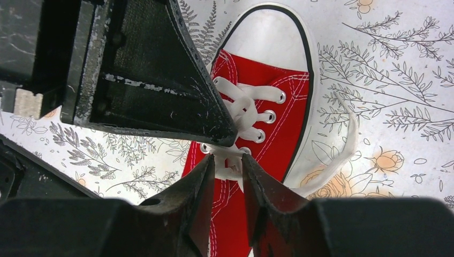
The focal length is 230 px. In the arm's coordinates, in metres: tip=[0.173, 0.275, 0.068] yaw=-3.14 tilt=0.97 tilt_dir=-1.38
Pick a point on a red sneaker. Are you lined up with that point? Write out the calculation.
Red sneaker: pixel (264, 57)
Where the gripper would land, going straight down: (229, 159)
Gap right in the image ≈ 0.022 m
Gap up in the image ≈ 0.072 m
Image right, in the arm's axes = (cos(yaw), sin(yaw)) = (cos(-3.14), sin(-3.14)) = (-1.000, -0.002)
Image up, in the arm's axes = (-sin(yaw), cos(yaw)) = (0.002, -1.000)
Move = gap right × image right + gap up × image up = 0.022 × (-1.000, -0.002) + 0.072 × (0.002, -1.000) = (-0.022, -0.072) m
New position = tip + move = (0.173, 0.275) + (-0.022, -0.072) = (0.151, 0.203) m
Length of the move = √((-0.022)² + (-0.072)²) = 0.075 m
Lined up (within 0.02 m)? 0.075 ≥ 0.02, so no
